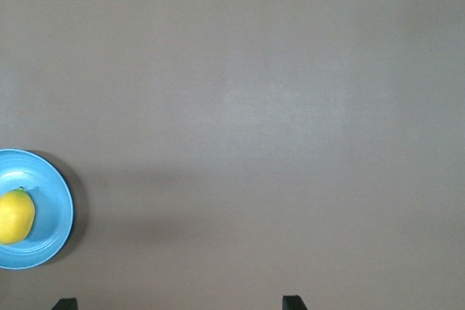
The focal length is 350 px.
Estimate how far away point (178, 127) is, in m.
0.57
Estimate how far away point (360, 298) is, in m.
0.59
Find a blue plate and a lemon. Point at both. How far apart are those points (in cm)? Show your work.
Blue plate: at (0, 171), depth ≈ 56.8 cm
Lemon: at (12, 213), depth ≈ 52.0 cm
Difference across the image ≈ 7.9 cm
Depth difference = 56.8 − 52.0 = 4.8 cm
Distance = √(difference across the image² + depth difference²) = √(7.9² + 4.8²) = 9.2 cm
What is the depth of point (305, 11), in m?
0.55
